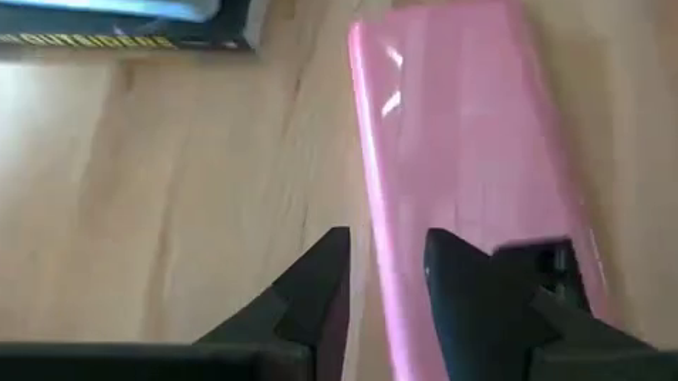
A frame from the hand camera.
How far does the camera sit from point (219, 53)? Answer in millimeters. roughly 225 millimeters
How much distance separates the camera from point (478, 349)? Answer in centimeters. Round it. roughly 7 centimeters
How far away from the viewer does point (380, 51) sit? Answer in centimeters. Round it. roughly 20 centimeters
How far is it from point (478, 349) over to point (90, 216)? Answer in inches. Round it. roughly 8 inches
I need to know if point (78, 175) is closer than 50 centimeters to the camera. yes
